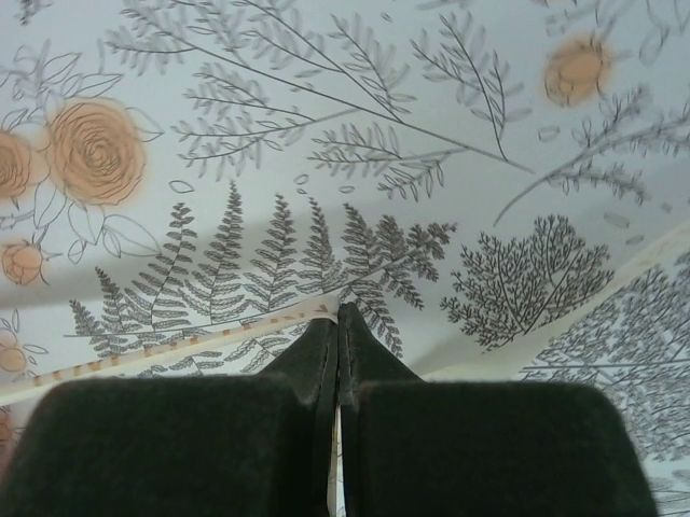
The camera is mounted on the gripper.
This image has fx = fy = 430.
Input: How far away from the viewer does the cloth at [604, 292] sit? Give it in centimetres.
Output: 15.1 cm.
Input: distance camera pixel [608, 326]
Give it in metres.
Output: 0.154 m.
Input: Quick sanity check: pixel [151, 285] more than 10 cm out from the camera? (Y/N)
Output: Y.
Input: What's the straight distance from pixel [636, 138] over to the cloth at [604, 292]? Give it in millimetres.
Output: 54 mm.
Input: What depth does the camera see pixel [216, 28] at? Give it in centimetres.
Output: 14.8 cm.
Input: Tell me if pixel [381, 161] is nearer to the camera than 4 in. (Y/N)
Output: N.
